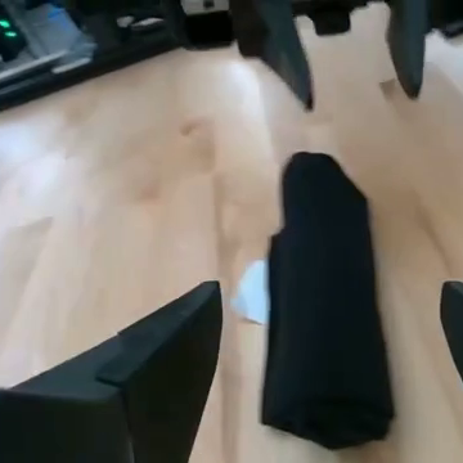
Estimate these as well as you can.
> Range to the black napkin located at (x=327, y=392)?
approximately 161 mm
> Does the direction the gripper faces take it within 30 mm of the black napkin located at (x=327, y=392)?
no
